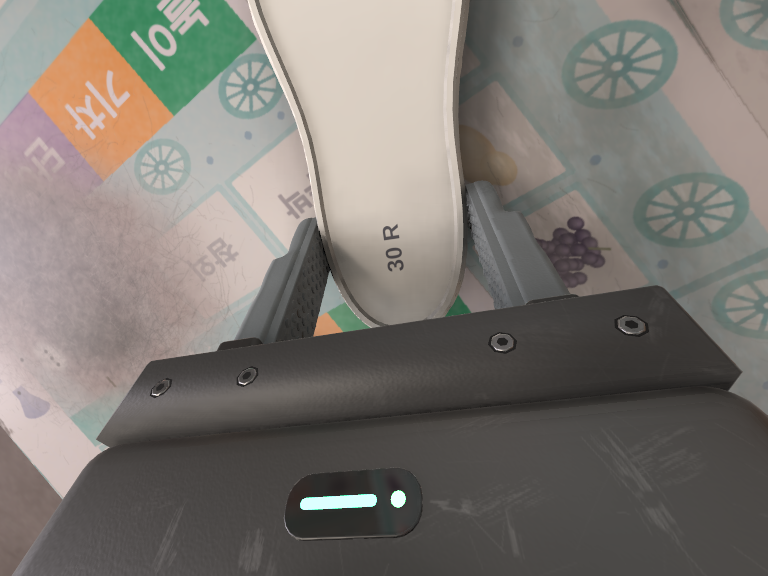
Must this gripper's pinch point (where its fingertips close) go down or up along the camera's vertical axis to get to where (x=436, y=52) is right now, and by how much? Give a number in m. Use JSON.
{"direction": "up", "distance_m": 0.057}

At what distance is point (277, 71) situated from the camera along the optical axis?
13.1cm

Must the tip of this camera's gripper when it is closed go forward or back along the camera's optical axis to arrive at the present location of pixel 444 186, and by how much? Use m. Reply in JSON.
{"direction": "back", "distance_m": 0.018}

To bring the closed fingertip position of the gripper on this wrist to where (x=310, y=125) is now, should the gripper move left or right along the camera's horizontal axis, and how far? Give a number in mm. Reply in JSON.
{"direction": "left", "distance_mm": 35}

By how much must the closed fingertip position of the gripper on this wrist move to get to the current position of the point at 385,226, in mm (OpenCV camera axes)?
(-4, 5, -11)

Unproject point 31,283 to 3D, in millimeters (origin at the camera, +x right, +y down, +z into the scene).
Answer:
(-239, -3, 225)

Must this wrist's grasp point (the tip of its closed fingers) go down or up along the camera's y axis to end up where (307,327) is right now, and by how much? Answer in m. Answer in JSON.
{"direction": "down", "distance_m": 0.044}

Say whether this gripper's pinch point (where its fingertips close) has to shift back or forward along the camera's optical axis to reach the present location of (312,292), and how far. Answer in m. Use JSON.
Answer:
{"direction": "back", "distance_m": 0.024}

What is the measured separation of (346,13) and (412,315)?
0.393 ft

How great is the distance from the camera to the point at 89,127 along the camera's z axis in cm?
19.7

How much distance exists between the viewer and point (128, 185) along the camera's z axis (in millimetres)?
201

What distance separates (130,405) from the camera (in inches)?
2.75

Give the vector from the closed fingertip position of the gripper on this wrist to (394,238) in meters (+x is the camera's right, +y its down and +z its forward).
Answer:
(0.000, 0.010, -0.011)

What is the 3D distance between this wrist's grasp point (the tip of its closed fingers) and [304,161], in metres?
0.07

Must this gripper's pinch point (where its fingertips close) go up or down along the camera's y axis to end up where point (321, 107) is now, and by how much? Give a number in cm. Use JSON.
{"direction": "up", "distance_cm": 4.2}

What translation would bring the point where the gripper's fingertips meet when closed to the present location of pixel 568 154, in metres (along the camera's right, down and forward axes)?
(0.086, -0.036, 0.015)

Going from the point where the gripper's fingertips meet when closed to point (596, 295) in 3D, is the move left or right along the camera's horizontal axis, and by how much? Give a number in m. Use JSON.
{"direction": "right", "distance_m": 0.035}

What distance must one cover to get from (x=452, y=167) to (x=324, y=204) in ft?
0.18

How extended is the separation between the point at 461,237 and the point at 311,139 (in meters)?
0.07

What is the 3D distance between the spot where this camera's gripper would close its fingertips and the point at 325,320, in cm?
8.1
